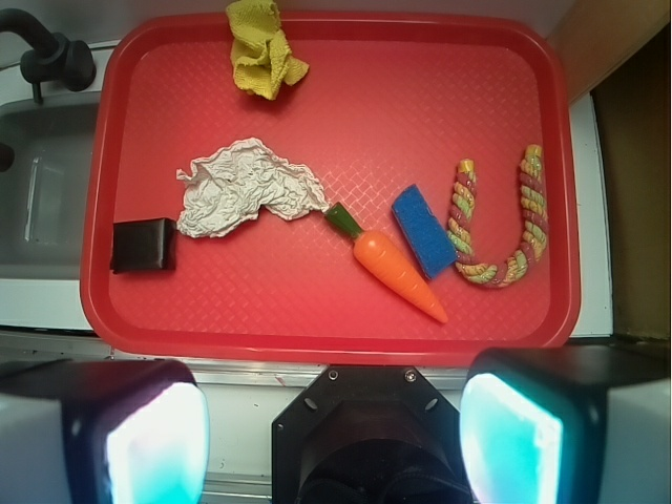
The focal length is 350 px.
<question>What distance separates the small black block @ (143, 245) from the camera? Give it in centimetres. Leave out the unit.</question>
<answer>28.9</answer>
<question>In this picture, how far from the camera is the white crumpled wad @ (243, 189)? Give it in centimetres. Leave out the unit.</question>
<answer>29.2</answer>
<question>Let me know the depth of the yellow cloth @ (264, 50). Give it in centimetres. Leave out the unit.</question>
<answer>28.1</answer>
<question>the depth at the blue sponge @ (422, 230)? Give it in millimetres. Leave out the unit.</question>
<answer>284</answer>
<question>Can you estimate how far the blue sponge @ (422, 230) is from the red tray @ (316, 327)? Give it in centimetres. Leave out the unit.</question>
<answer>11.9</answer>
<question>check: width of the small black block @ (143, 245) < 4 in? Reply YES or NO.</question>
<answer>YES</answer>
